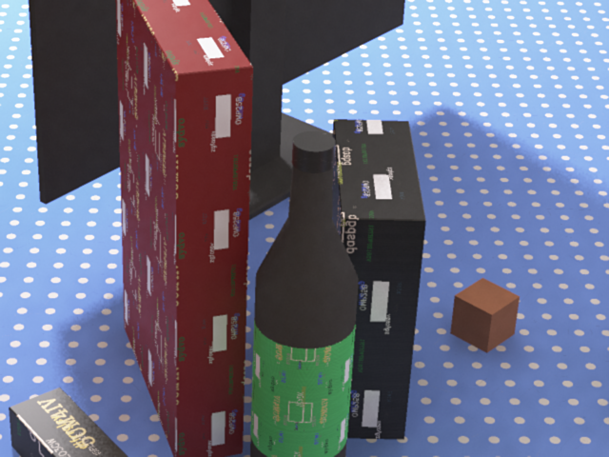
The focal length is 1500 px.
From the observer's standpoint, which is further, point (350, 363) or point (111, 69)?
point (111, 69)

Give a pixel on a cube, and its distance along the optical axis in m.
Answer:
(484, 314), 1.334 m

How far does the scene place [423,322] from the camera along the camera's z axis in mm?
1388

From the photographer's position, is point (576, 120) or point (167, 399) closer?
point (167, 399)

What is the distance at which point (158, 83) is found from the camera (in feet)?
3.536

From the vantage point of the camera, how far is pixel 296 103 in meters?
1.756

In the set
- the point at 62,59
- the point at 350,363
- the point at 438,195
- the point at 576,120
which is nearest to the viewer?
the point at 350,363

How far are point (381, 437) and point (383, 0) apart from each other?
2.143ft

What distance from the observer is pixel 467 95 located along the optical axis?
70.55 inches

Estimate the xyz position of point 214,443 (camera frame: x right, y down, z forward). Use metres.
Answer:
(-0.072, 0.172, 1.202)

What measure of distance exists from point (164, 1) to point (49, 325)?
370 mm

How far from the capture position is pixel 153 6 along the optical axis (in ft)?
3.662

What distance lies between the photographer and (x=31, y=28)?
1304mm

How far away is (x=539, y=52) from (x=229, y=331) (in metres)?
0.888

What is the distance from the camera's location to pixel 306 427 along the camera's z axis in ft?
3.707

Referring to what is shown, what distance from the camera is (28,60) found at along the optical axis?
1.823 m

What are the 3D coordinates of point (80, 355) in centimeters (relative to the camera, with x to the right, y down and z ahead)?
(-19.8, 11.2, 132.2)

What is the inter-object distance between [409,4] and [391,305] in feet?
3.038
